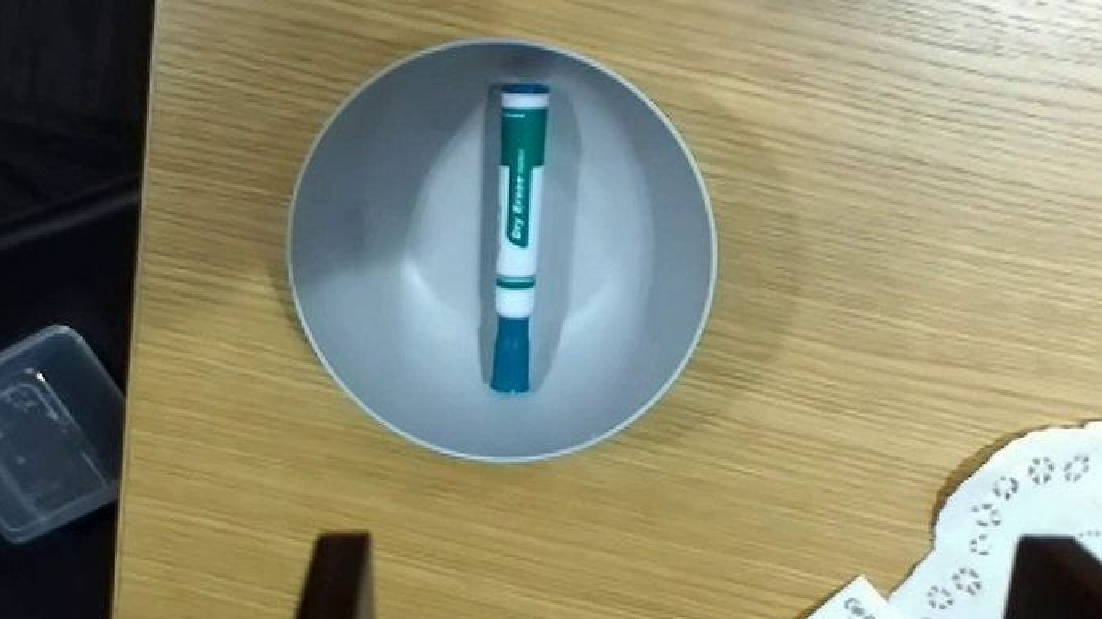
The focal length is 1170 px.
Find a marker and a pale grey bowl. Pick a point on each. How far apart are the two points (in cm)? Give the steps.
Marker: at (523, 96), depth ≈ 47.2 cm
Pale grey bowl: at (395, 197), depth ≈ 51.6 cm
Gap across the image ≈ 6.2 cm
Depth gap = 51.6 − 47.2 = 4.4 cm
Straight-line distance = √(gap across the image² + depth gap²) = √(6.2² + 4.4²) = 7.6 cm
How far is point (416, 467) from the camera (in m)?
0.575
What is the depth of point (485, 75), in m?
0.481
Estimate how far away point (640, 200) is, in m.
0.505
